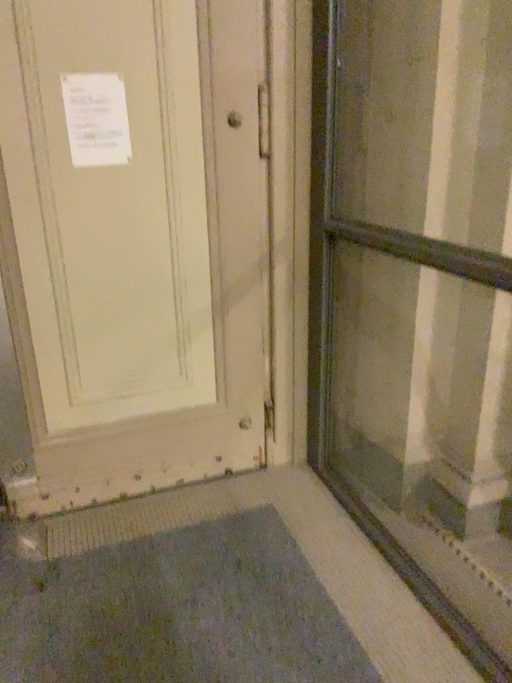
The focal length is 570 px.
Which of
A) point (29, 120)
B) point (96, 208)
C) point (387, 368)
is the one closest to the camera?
point (29, 120)

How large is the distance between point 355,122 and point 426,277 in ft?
2.29

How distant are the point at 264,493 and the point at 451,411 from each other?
0.87 metres

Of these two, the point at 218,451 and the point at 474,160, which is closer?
the point at 474,160

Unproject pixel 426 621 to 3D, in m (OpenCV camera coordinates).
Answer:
(0.55, 0.92, 1.80)

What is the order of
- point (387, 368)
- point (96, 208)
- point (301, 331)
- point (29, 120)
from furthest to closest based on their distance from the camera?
point (301, 331) > point (387, 368) > point (96, 208) > point (29, 120)

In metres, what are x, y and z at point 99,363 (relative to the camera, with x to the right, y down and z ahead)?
(-0.62, 0.11, 2.25)

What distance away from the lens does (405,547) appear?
2193 millimetres

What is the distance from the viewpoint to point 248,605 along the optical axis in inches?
73.7

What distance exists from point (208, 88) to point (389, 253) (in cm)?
92

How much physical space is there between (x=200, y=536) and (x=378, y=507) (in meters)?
0.76

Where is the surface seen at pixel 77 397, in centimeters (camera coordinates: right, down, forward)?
(-71, 25, 227)

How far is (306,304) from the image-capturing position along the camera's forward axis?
2.44 metres

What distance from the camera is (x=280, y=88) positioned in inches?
85.0

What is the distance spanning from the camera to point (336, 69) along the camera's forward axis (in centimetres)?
220

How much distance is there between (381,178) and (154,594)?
171cm

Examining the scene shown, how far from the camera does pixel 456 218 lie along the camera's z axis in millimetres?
2031

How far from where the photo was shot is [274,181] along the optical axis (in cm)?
227

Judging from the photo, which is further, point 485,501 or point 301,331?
point 301,331

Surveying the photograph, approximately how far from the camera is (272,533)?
87.2 inches

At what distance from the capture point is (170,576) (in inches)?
79.0

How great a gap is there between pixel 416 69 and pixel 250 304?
107 cm

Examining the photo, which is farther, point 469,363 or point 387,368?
point 387,368
